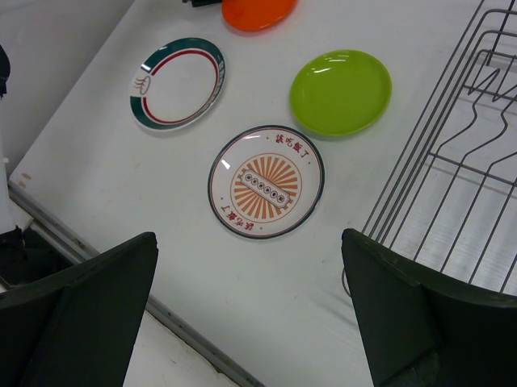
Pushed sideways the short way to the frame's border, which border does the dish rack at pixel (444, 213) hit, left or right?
right

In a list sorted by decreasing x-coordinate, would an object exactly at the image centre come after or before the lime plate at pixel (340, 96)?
after

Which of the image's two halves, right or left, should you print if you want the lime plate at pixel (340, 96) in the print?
right

